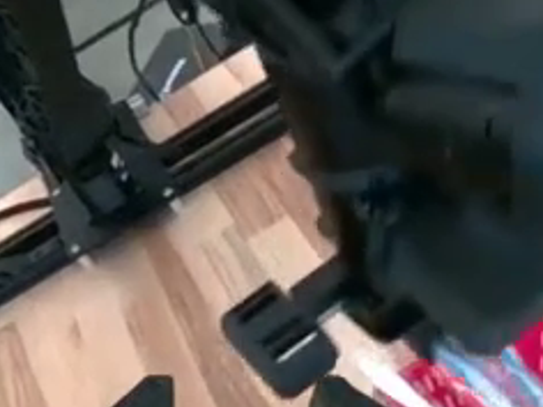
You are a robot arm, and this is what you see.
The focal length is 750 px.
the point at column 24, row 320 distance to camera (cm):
70.7
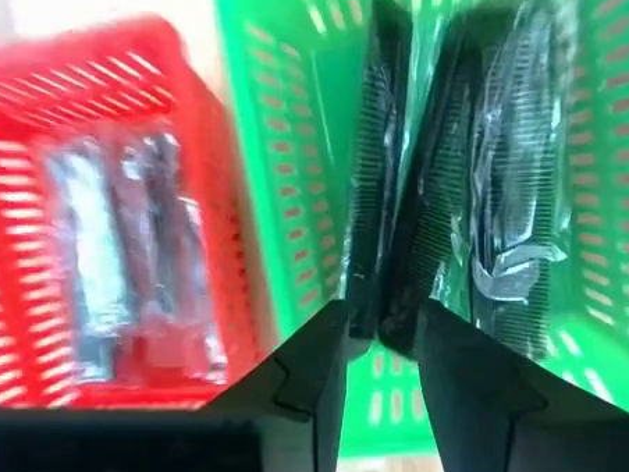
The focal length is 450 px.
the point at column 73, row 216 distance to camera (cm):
19.5
